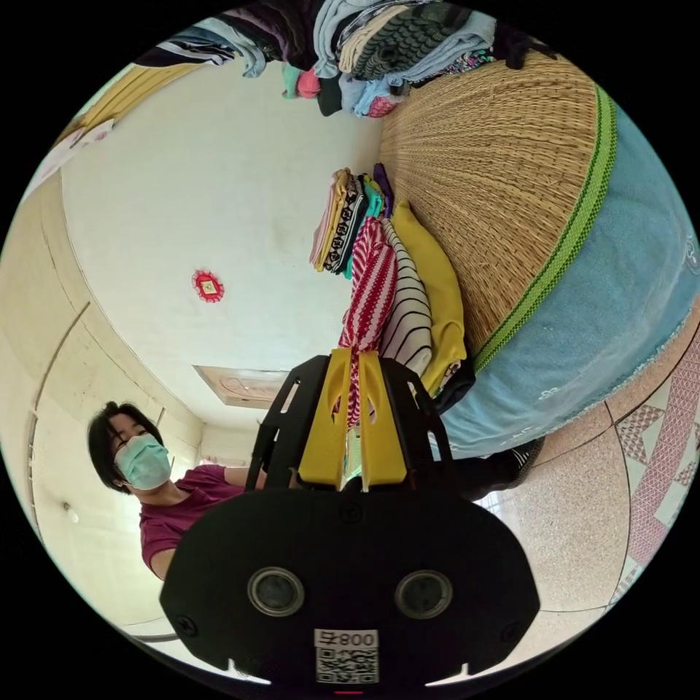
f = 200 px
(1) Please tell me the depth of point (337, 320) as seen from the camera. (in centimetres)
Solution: 165.2
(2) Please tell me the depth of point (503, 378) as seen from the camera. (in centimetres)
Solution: 18.7
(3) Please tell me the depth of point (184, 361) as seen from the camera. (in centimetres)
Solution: 196.9
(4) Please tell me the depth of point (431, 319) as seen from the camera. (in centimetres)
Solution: 22.1
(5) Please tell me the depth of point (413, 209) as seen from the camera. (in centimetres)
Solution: 40.9
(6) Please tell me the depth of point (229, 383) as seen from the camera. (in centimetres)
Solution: 237.7
